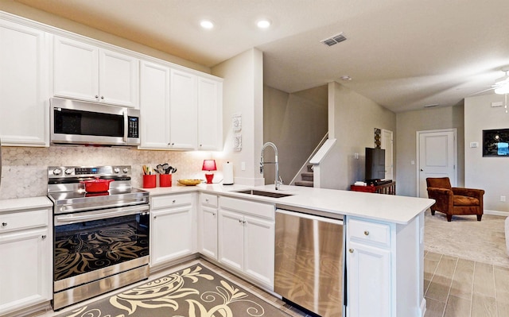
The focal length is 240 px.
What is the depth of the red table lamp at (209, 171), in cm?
359.6
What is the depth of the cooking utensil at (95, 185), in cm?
252.1
